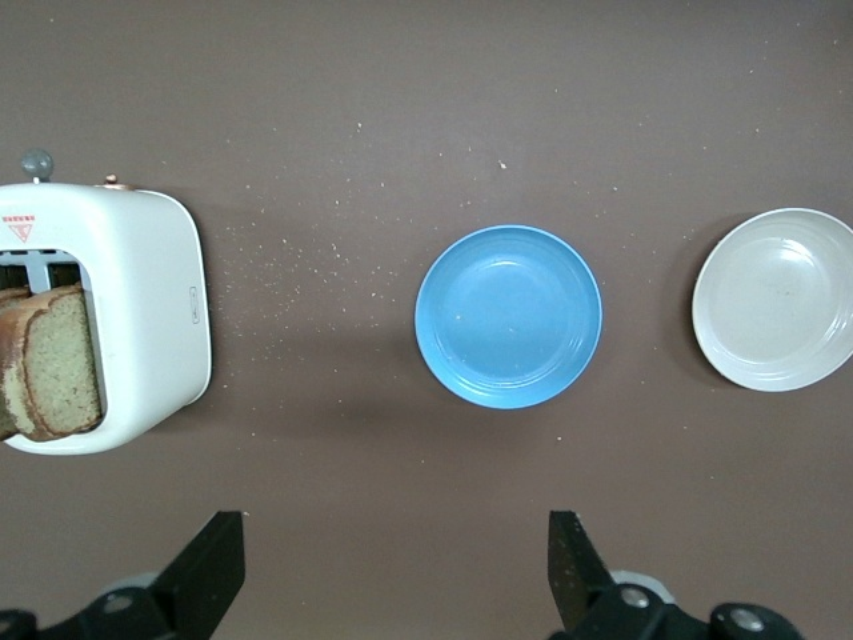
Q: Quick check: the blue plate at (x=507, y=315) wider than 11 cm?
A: Yes
